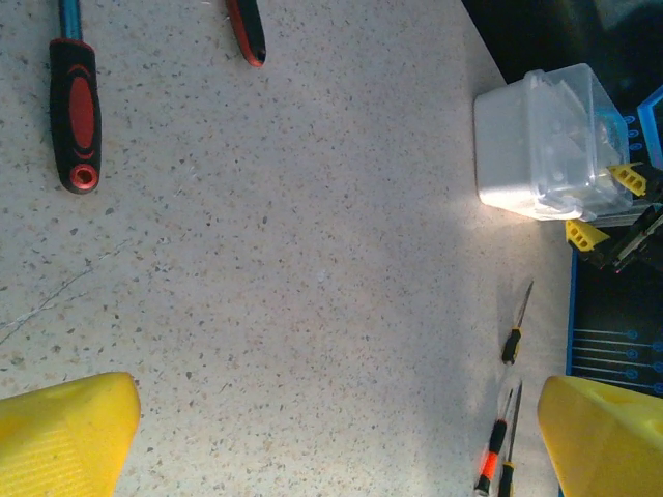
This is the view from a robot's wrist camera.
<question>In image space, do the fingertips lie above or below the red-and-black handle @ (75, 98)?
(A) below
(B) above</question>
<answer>A</answer>
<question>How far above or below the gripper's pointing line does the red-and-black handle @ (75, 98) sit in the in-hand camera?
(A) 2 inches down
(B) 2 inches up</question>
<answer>B</answer>
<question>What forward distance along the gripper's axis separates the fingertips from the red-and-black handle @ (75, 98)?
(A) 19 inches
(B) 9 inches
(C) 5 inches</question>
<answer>C</answer>
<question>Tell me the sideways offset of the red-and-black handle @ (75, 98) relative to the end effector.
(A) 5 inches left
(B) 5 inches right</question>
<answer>A</answer>
